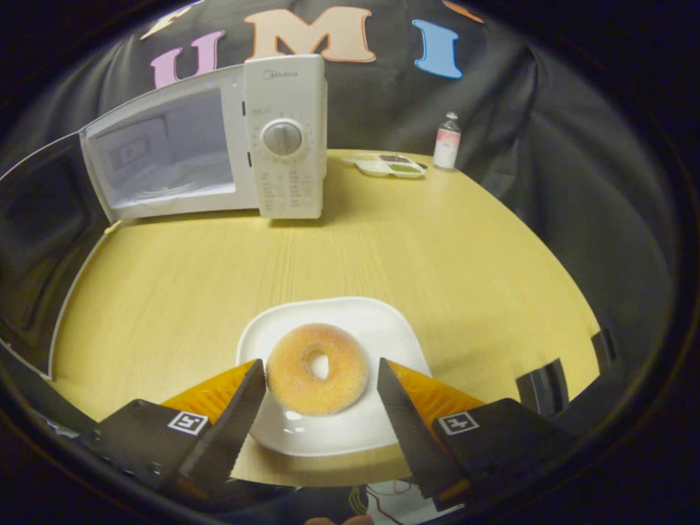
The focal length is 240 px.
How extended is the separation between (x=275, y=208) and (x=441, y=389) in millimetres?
283

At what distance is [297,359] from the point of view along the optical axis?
140 millimetres

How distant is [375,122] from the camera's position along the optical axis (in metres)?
0.589

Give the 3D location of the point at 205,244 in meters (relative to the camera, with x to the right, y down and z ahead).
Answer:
(-0.195, -0.029, 0.272)

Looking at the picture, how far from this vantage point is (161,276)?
22.1 centimetres

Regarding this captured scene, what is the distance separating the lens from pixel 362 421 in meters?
0.134

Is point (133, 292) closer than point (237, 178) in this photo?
Yes

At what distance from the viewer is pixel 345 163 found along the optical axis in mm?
526

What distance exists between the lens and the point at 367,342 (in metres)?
0.188

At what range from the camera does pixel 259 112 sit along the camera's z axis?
0.188 metres

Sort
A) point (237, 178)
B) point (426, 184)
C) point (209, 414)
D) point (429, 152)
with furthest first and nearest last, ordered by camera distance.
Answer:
point (429, 152)
point (426, 184)
point (237, 178)
point (209, 414)

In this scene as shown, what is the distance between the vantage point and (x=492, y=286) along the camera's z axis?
0.258m

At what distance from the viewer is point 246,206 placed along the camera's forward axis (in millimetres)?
308

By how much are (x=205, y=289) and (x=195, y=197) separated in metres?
0.176

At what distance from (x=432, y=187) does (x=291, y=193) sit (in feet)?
1.075

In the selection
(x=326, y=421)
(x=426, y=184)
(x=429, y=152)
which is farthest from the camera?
(x=429, y=152)

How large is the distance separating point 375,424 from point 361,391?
3.5 cm

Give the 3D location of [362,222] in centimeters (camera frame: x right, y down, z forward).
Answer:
(1.8, -6.7, 33.5)

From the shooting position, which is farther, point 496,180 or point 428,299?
point 496,180

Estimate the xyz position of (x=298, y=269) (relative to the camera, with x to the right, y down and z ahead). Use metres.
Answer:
(-0.057, 0.009, 0.253)

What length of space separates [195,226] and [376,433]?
1.240 feet

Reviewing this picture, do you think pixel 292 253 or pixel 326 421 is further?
pixel 292 253

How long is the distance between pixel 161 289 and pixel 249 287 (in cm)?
11.6
